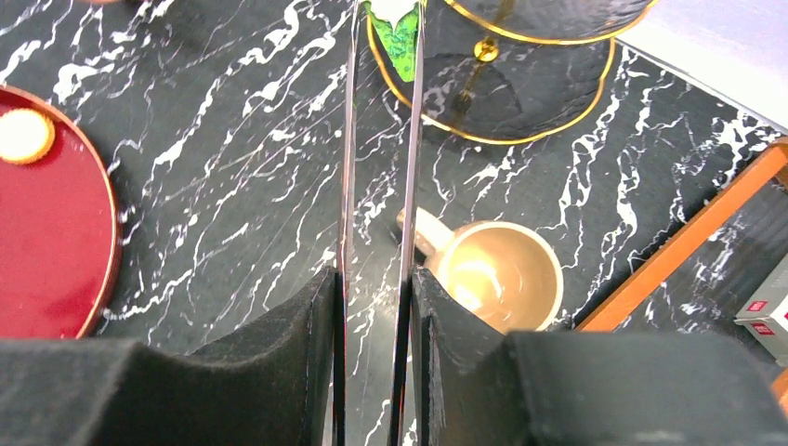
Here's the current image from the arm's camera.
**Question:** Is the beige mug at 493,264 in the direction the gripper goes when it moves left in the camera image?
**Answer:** no

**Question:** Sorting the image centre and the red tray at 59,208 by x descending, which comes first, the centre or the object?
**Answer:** the centre

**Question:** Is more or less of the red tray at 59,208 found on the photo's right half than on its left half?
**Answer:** less

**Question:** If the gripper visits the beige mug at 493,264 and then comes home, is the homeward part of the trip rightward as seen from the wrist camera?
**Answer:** no

